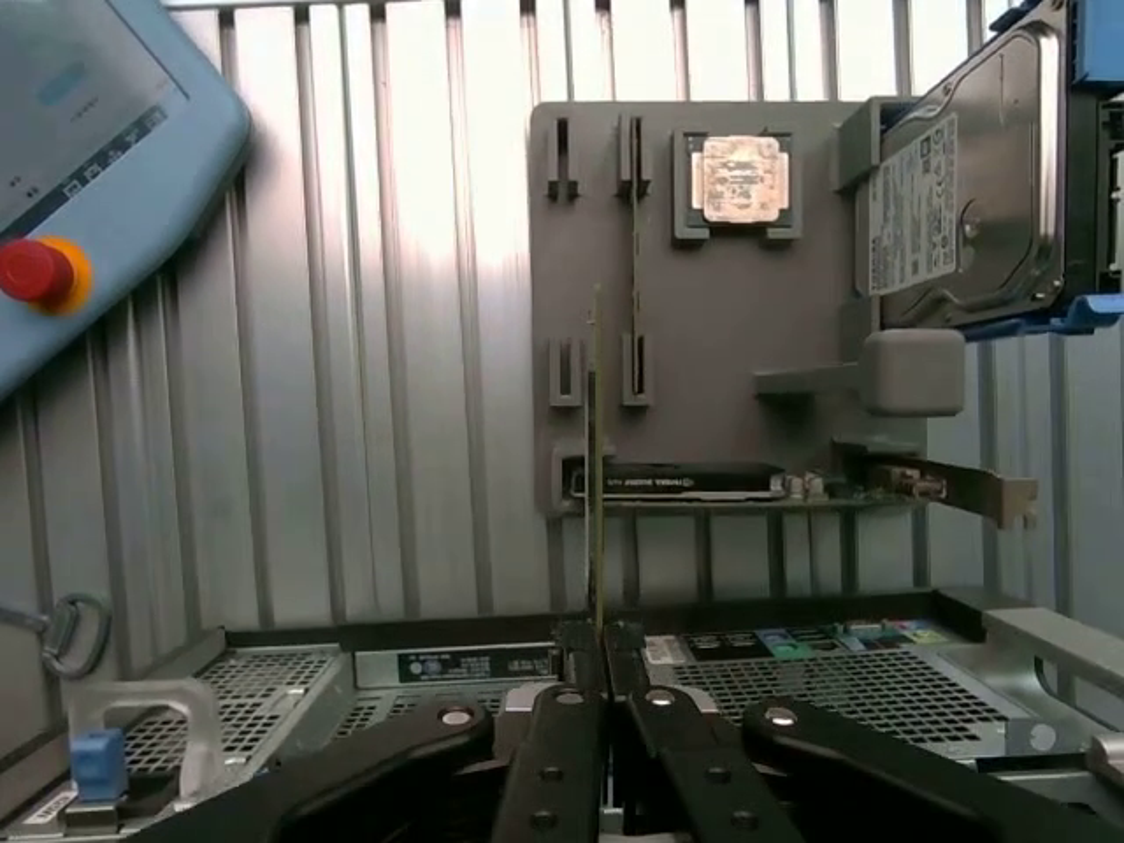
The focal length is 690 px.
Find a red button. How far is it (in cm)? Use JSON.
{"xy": [37, 273], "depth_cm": 31.0}
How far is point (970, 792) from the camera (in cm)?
8.1
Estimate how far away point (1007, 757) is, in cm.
22.3
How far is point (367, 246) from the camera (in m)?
0.367
